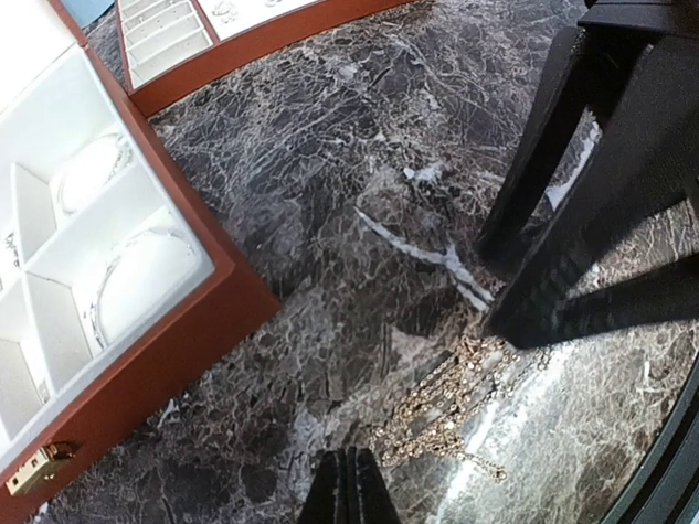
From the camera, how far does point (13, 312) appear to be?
140 mm

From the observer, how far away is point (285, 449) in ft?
0.46

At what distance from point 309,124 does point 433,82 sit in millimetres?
73

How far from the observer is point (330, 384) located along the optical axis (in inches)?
5.75

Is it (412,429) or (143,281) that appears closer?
(412,429)

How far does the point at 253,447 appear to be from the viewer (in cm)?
14.0

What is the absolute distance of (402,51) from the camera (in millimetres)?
200

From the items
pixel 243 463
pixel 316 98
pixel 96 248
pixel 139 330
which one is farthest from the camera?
pixel 316 98

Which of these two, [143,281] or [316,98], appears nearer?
[143,281]

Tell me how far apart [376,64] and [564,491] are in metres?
0.24

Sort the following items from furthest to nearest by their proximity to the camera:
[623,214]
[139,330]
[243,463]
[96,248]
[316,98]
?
[316,98], [96,248], [243,463], [139,330], [623,214]

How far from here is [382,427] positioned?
5.47 inches

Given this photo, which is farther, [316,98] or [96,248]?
[316,98]

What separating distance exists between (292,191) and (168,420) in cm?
12.0

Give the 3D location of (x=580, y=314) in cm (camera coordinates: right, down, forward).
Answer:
(5.8, 1.3, 8.2)

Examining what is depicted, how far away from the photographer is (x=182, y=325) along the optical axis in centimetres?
10.5

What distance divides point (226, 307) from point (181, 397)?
6.4cm

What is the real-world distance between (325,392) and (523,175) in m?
0.11

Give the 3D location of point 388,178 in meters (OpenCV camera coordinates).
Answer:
(0.018, -0.039, 0.173)

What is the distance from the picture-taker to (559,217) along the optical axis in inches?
2.88

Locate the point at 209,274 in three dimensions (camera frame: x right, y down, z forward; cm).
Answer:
(-4.0, 0.3, 10.2)

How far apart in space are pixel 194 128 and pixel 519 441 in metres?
0.22

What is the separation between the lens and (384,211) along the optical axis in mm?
168
